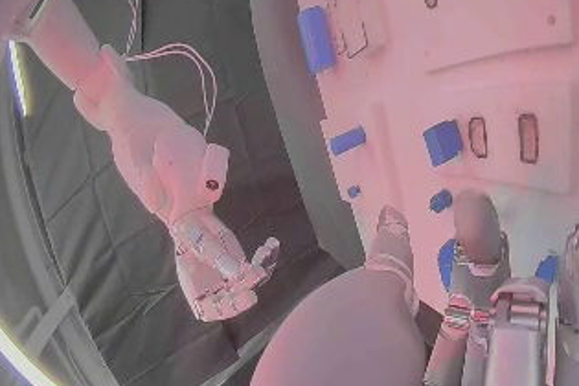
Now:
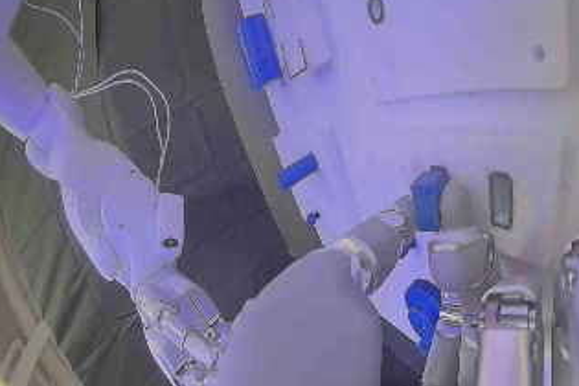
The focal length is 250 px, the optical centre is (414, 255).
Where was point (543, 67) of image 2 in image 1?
[554, 29]
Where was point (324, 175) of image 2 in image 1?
[370, 146]
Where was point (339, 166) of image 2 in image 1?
[384, 138]
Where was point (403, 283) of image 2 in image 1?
[436, 245]
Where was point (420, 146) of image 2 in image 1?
[461, 104]
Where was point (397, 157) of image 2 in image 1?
[441, 118]
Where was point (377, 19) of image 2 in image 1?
[432, 5]
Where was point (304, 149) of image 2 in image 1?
[353, 123]
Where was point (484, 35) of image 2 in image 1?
[512, 11]
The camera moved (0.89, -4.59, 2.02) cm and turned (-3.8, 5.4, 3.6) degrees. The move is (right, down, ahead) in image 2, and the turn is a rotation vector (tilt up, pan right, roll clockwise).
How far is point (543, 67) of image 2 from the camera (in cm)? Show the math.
In image 1: (554, 29)
Lens distortion: too large to triangulate
Estimated depth ≈ 7.1 cm
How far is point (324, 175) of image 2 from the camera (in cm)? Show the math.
In image 1: (370, 146)
Lens distortion: too large to triangulate
Estimated depth ≈ 23.2 cm
